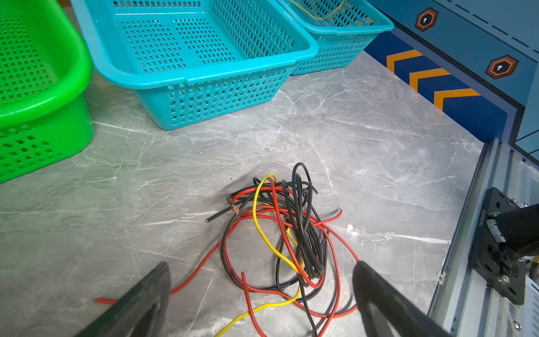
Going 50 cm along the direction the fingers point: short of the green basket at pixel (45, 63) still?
No
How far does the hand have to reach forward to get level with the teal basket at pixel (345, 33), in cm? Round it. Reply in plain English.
Close to 31 cm.
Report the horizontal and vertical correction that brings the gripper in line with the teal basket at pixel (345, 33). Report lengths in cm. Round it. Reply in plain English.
About 14 cm right and 13 cm up.
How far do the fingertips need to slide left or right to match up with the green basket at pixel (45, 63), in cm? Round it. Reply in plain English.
That's 31 cm left.
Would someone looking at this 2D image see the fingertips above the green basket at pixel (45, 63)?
No.
